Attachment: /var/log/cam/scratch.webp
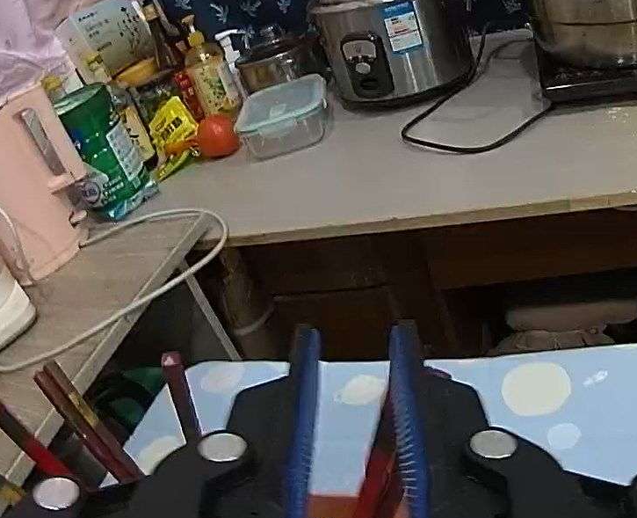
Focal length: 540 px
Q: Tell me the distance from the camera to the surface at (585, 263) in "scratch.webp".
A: 26.8 in.
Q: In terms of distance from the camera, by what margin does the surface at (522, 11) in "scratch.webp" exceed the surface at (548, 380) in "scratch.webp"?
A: 23.0 in.
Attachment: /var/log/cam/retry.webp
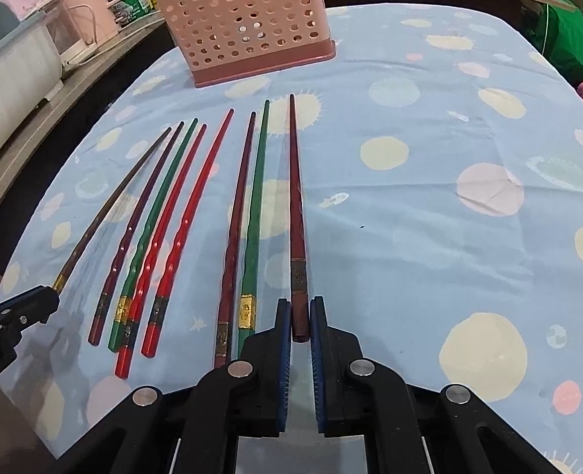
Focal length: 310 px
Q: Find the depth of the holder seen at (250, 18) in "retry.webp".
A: 10.9 in.
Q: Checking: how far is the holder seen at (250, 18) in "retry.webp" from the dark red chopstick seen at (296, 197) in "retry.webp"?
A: 9.2 in.
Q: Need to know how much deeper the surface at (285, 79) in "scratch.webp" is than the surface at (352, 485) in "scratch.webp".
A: 25.1 in.
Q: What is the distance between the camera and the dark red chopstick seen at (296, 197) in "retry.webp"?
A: 8.0 in.
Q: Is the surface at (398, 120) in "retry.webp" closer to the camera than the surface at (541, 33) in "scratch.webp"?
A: Yes.
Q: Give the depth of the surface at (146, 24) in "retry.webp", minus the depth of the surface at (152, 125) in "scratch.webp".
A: -17.8 in.
